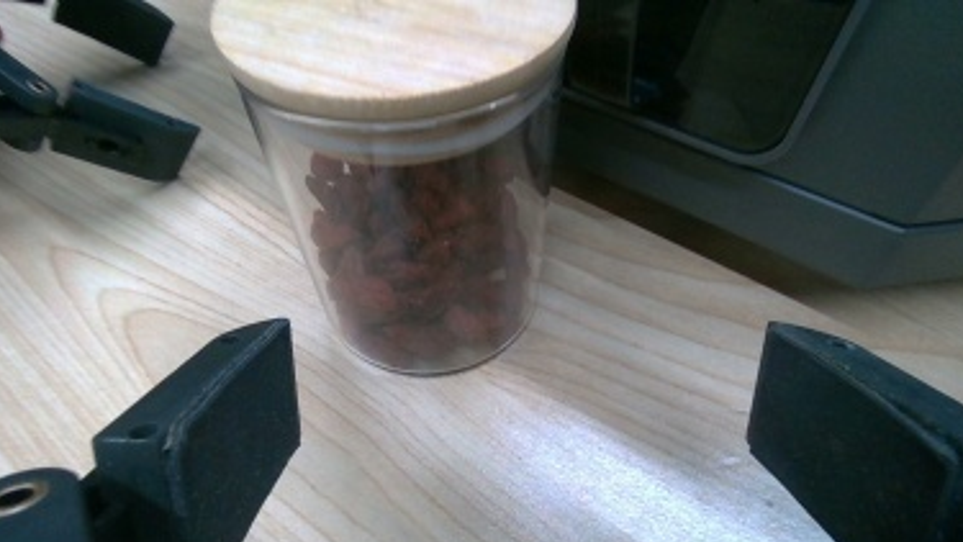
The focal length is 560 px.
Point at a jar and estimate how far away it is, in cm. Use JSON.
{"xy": [401, 91], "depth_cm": 8.6}
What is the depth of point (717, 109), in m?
0.13
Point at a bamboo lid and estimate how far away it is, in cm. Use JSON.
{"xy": [381, 60], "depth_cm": 9.1}
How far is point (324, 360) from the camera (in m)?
0.16
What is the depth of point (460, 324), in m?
0.14
